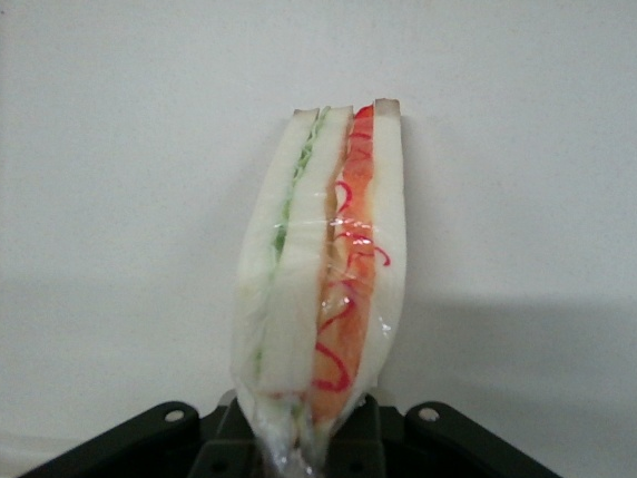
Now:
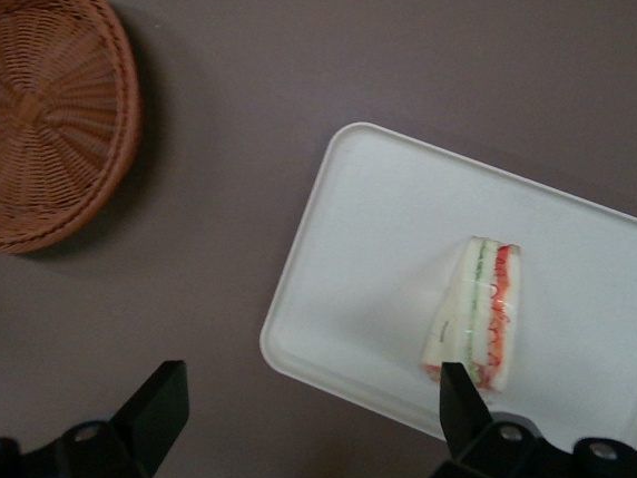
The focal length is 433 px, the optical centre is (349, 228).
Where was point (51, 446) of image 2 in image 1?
on the gripper
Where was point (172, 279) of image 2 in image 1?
out of view
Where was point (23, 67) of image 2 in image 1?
out of view
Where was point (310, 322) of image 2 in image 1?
[35, 362]
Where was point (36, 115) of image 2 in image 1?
out of view
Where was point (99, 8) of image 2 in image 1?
out of view
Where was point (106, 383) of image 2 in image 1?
out of view
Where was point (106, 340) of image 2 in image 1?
out of view
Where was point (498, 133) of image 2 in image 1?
out of view
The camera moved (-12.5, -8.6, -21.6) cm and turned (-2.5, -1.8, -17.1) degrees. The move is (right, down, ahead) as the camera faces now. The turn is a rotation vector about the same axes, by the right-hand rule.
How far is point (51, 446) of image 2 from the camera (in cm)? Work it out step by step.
Same point in image 1: it moves with the camera, so can't triangulate
Depth ≈ 10.1 cm
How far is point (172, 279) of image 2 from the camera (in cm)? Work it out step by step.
Same point in image 1: out of view, so can't triangulate
Depth ≈ 46.0 cm
